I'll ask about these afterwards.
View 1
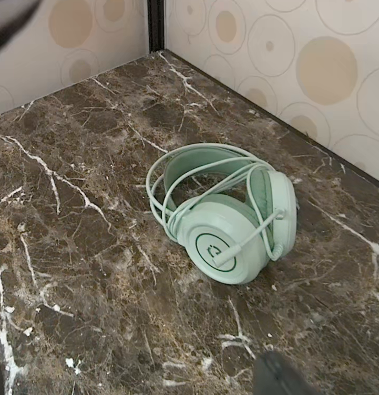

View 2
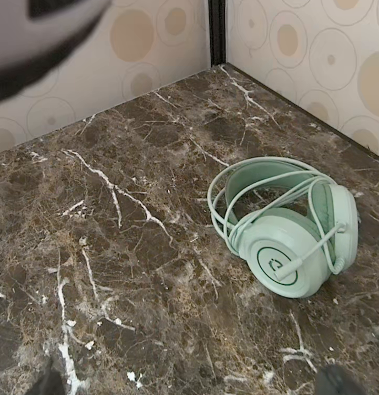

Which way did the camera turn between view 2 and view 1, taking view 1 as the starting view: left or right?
Left.
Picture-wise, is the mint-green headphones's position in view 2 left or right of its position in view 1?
Right.
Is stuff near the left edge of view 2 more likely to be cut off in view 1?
Yes.
